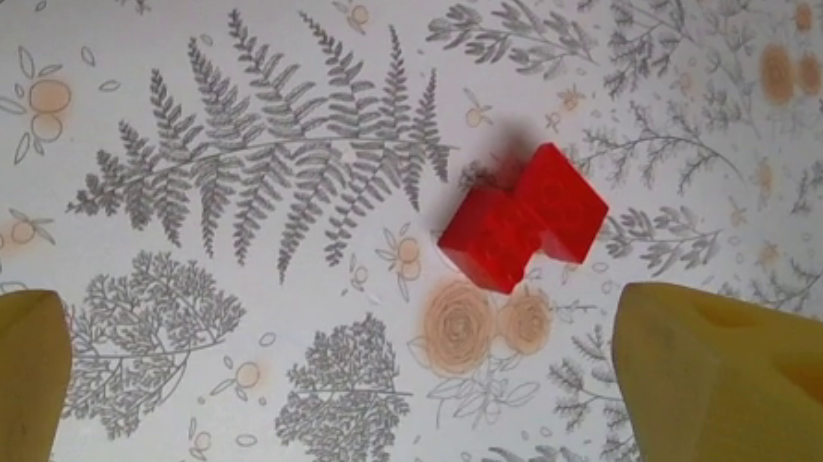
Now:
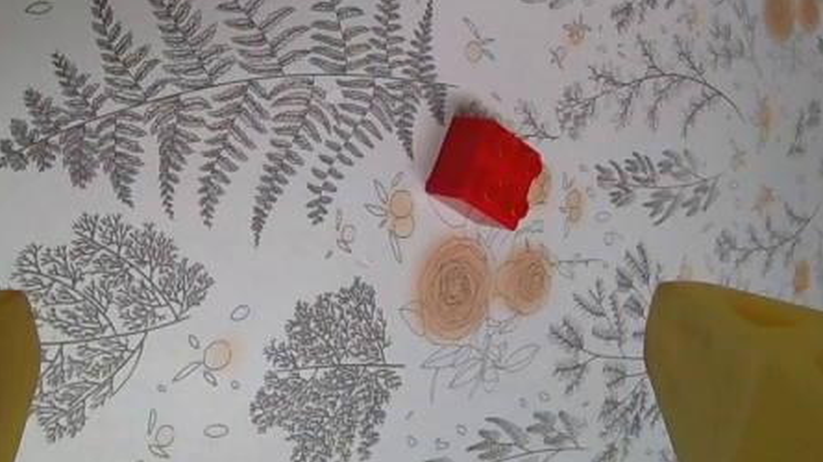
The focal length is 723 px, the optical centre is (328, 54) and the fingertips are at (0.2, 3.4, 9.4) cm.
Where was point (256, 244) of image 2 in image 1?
[281, 281]
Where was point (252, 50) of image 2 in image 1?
[279, 118]
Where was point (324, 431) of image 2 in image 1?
[340, 448]
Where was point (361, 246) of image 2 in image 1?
[372, 286]
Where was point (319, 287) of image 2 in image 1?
[335, 320]
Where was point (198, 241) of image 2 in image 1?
[233, 276]
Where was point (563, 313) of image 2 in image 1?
[562, 354]
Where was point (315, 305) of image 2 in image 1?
[331, 336]
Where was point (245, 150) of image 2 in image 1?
[272, 201]
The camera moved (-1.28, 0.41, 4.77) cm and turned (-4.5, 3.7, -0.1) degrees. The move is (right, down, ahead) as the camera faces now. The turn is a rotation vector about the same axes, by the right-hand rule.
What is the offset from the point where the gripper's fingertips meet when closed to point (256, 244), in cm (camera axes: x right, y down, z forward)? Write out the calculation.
In image 1: (281, 281)
Lens distortion: small
Corrected for the turn = (281, 281) rotated by (4.5, -3.7, 0.1) degrees = (235, 221)
Shift in y = 221 − 244 = -23 px
Pixels from centre = 221 − 54 = 167 px
Depth = (focal length × move down − pixels from centre × move ahead) / shift = (723 × 0.41 − 167 × 4.77) / (-23) = (296.43 − 796.59) / (-23) = -500.16 / (-23) = 21.7 cm
Right of the camera = (x − centre x) × depth / focal length = (256 − 328) × 21.7 / 723 = -2.2 cm
Down from the camera = (y − centre y) × depth / focal length = (244 − 54) × 21.7 / 723 = 5.7 cm
From the fingertips = (right, down, depth) − fingertips = (-2.2, 5.7, 21.7) − (0.2, 3.4, 9.4) = (-2.4, 2.3, 12.3) cm
Between the fingers? no
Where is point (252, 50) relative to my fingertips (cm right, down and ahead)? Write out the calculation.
In image 1: (279, 118)
Lens distortion: small
Corrected for the turn = (279, 118) rotated by (4.5, -3.7, 0.1) degrees = (232, 61)
Shift in x = 232 − 252 = -20 px
Pixels from centre = 232 − 328 = -96 px
Depth = (focal length × move right − pixels from centre × move ahead) / shift = (723 × (-1.28) − (-96) × 4.77) / (-20) = (-925.44 − (-457.92)) / (-20) = -467.52 / (-20) = 23.4 cm
Right of the camera = (x − centre x) × depth / focal length = (252 − 328) × 23.4 / 723 = -2.5 cm
Down from the camera = (y − centre y) × depth / focal length = (50 − 54) × 23.4 / 723 = -0.1 cm
From the fingertips = (right, down, depth) − fingertips = (-2.5, -0.1, 23.4) − (0.2, 3.4, 9.4) = (-2.7, -3.5, 14.0) cm
Between the fingers? no
